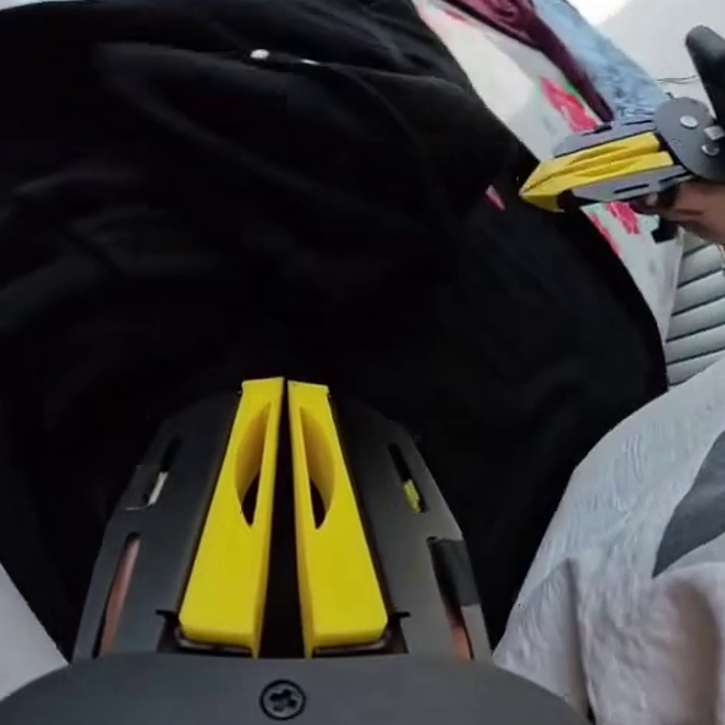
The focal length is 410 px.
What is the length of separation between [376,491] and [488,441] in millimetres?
180

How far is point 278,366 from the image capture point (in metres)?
0.195

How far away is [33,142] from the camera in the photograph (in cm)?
14.9

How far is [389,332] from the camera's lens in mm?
233

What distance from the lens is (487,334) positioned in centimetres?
27.7

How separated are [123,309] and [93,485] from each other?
0.076 metres

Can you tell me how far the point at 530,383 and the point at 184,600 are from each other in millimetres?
271

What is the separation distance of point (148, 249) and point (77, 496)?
0.364 ft

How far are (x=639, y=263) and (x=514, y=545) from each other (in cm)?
49.0

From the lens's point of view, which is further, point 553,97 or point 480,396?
point 553,97

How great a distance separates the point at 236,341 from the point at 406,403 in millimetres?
99

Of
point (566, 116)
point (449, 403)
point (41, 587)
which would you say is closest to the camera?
point (41, 587)

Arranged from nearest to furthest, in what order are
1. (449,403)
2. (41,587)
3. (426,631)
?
(426,631), (41,587), (449,403)

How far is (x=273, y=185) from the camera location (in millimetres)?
166

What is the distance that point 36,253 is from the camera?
13.0cm

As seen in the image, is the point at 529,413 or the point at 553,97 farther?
the point at 553,97

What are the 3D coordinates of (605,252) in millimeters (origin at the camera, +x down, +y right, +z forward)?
(-119, 266, 395)

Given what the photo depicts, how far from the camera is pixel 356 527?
0.077m

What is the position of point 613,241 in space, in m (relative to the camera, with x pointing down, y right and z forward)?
(-0.163, 0.344, 0.490)

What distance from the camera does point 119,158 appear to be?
155 millimetres

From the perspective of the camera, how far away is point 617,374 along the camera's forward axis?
34.2 cm

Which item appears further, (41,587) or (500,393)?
(500,393)

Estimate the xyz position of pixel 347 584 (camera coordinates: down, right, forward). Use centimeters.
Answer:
(3.9, -0.2, 6.6)
